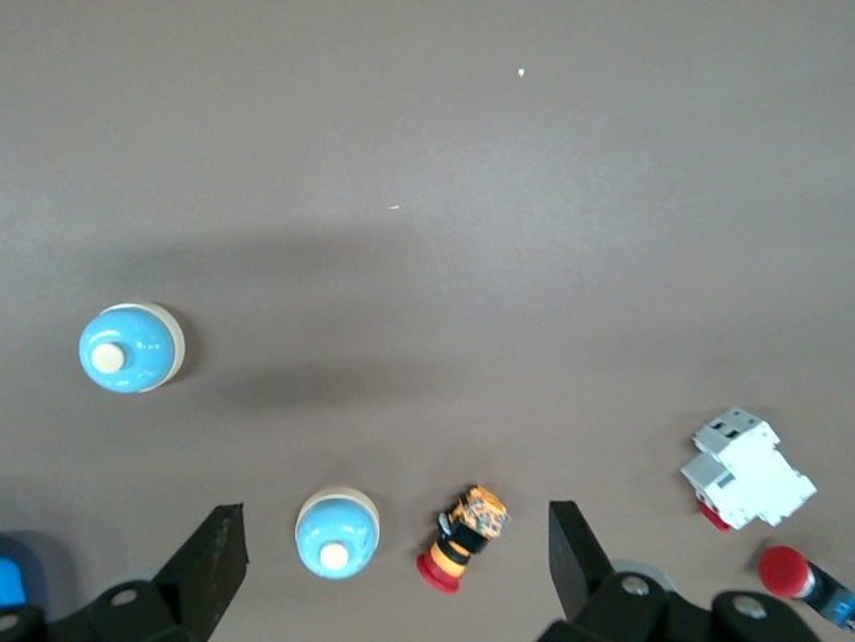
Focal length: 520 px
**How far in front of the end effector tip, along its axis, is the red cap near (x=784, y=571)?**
About 21.6cm.

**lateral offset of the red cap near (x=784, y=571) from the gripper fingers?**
28.9cm right.

